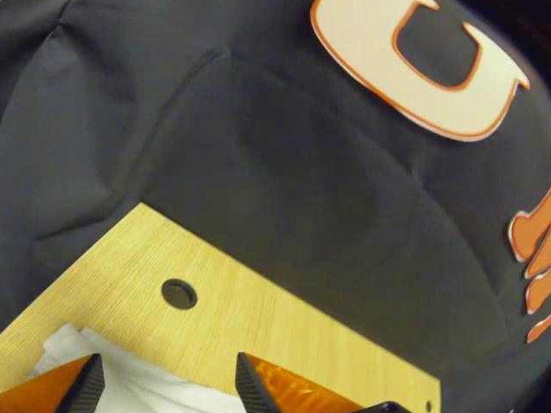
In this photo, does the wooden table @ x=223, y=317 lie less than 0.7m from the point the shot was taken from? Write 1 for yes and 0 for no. 1
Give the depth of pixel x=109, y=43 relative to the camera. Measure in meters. Close to 0.232m.
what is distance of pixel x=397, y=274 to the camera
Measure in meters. Estimated at 0.457m.
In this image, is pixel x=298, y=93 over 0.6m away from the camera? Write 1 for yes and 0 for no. 0
